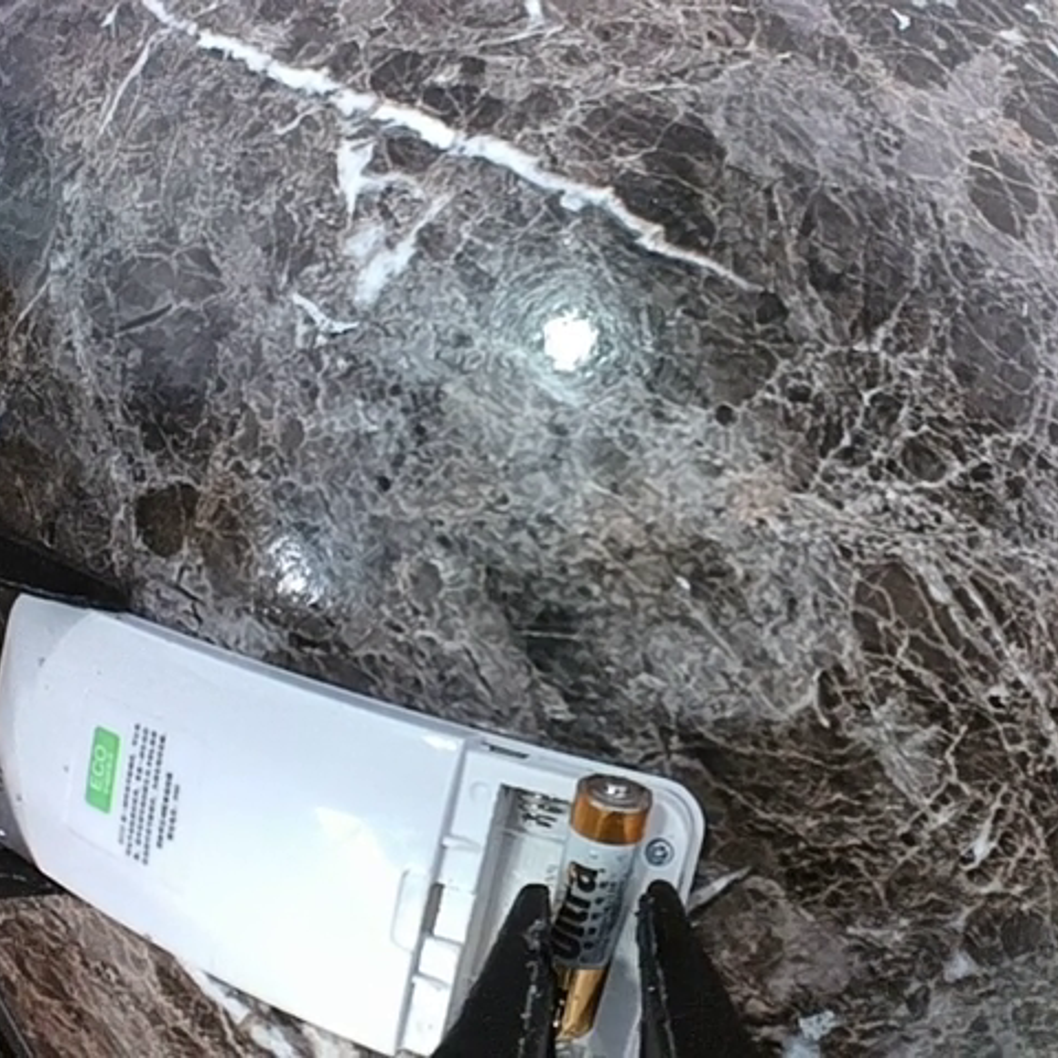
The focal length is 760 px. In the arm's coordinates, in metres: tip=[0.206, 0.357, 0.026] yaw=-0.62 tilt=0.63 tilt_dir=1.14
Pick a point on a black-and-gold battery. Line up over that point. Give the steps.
Black-and-gold battery: pixel (598, 865)
Going straight down, the gripper lands at: (597, 913)
Gap right in the image ≈ 0.000 m
Gap up in the image ≈ 0.009 m
Image right, in the arm's axes = (cos(yaw), sin(yaw)) = (cos(-0.62), sin(-0.62)) = (0.814, -0.581)
Image up, in the arm's axes = (-sin(yaw), cos(yaw)) = (0.581, 0.814)
Move = gap right × image right + gap up × image up = 0.000 × (0.814, -0.581) + 0.009 × (0.581, 0.814) = (0.005, 0.007) m
Goal = tip + move = (0.206, 0.357) + (0.005, 0.007) = (0.211, 0.364) m
Length of the move = √(0.005² + 0.007²) = 0.009 m
Already lined up (within 0.02 m)? 0.009 < 0.02, so yes
